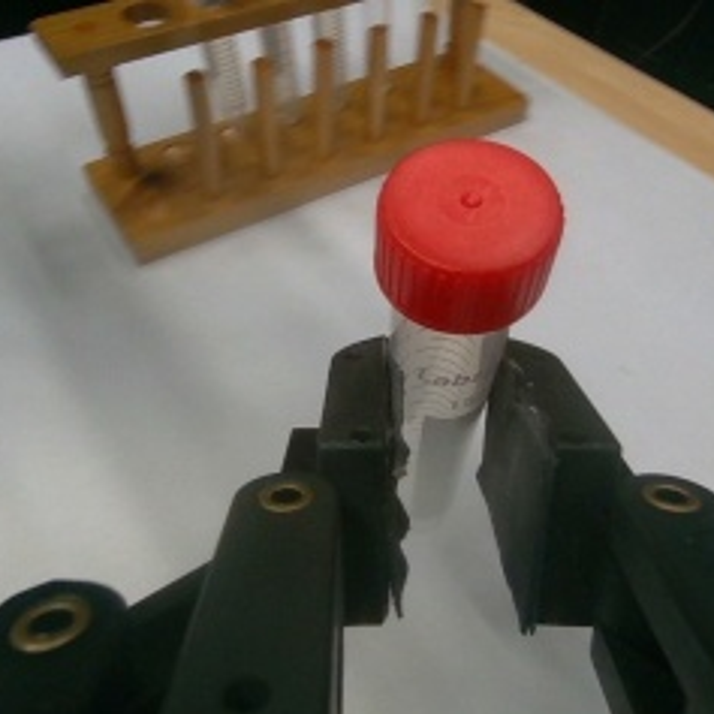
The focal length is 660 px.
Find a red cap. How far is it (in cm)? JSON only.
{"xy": [468, 230], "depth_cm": 6.5}
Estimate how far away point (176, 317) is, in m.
0.282
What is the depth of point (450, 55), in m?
0.368
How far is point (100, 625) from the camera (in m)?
0.057
